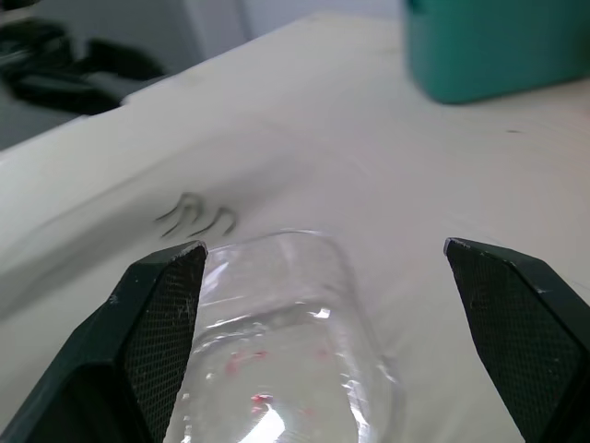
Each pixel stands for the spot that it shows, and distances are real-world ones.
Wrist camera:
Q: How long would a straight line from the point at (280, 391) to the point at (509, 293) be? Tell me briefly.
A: Estimated: 20.0 cm.
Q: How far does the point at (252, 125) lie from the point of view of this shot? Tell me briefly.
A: Depth: 51.6 cm.
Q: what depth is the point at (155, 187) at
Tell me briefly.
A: Depth: 44.6 cm.
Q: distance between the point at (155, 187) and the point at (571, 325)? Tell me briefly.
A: Close to 44.9 cm.
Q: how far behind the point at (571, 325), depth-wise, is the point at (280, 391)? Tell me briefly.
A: 17.9 cm farther.
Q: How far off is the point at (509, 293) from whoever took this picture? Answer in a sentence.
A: It's roughly 7.3 cm from the lens.
